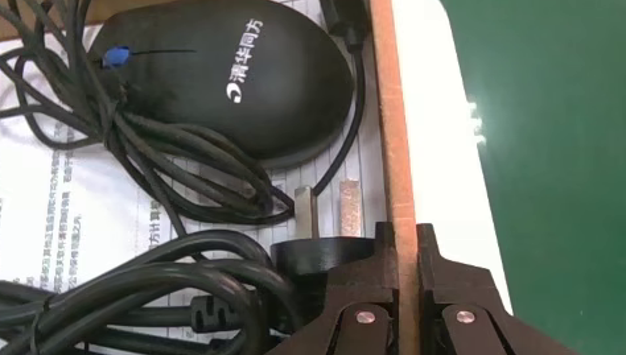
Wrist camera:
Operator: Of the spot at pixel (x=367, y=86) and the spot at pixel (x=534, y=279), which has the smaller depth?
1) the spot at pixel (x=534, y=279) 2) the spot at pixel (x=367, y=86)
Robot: 2
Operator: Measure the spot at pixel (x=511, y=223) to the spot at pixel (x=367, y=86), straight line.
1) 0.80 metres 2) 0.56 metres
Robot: 1
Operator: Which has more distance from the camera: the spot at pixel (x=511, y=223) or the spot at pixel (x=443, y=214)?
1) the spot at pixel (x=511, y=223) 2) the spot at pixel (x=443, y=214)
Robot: 1
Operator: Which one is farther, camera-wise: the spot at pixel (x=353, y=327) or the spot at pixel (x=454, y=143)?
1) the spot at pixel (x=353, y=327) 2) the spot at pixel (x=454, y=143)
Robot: 2
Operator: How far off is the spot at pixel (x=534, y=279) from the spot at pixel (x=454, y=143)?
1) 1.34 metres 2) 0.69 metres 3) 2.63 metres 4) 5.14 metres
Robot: 2
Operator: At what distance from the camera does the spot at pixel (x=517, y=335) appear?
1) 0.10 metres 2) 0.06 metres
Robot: 1
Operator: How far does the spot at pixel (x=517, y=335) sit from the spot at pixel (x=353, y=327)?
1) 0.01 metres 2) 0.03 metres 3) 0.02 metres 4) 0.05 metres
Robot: 2
